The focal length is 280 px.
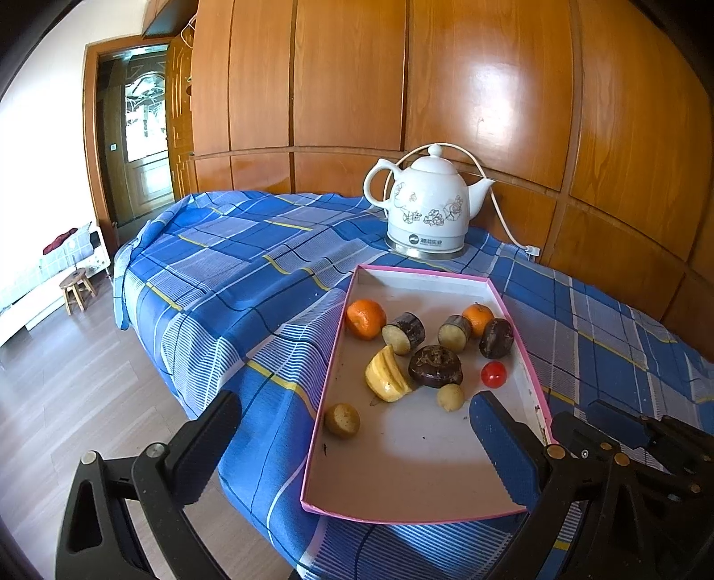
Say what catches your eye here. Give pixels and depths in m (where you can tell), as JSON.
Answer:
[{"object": "red cherry tomato", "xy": [493, 374], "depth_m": 0.224}, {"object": "small stool", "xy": [73, 285]}, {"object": "pink-rimmed white tray", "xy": [424, 272], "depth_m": 0.358}, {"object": "wooden floor", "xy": [67, 402]}, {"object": "white flowered electric kettle", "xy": [429, 210], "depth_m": 0.409}, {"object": "yellow ridged fruit", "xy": [387, 375], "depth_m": 0.218}]

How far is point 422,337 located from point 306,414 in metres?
0.13

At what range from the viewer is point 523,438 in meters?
0.07

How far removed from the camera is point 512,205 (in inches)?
19.43

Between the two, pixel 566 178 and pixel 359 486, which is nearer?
pixel 359 486

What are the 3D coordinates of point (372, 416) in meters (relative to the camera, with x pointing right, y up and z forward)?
(0.014, -0.087, 0.214)

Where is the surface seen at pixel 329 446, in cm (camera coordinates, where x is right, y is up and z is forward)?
(-2.0, -10.3, 19.1)

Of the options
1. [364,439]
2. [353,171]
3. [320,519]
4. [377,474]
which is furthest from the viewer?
[353,171]

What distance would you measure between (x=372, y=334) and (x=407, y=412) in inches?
3.45

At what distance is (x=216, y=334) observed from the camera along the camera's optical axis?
29.1 cm

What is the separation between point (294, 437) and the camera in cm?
18.5

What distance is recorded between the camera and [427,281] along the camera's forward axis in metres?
0.36

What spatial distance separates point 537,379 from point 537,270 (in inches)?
13.95

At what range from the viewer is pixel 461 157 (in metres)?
0.50

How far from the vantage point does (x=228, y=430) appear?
8.9 centimetres

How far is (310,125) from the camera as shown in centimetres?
66.4

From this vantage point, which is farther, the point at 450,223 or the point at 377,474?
the point at 450,223

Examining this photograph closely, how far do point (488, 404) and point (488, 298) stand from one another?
27.9cm
